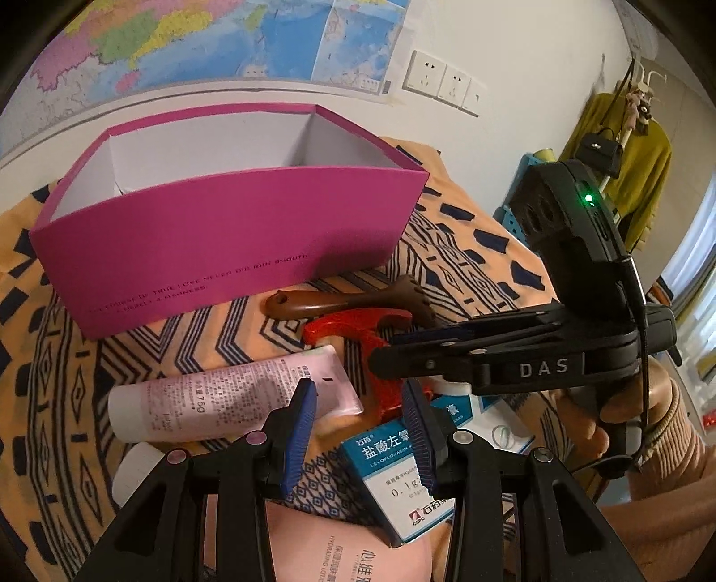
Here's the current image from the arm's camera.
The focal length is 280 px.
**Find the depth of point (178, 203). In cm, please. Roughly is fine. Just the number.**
12

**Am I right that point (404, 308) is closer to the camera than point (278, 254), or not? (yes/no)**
No

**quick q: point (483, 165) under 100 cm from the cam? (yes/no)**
Yes

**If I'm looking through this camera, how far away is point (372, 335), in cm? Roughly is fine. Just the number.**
19

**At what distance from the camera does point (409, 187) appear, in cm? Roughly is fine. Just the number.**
20

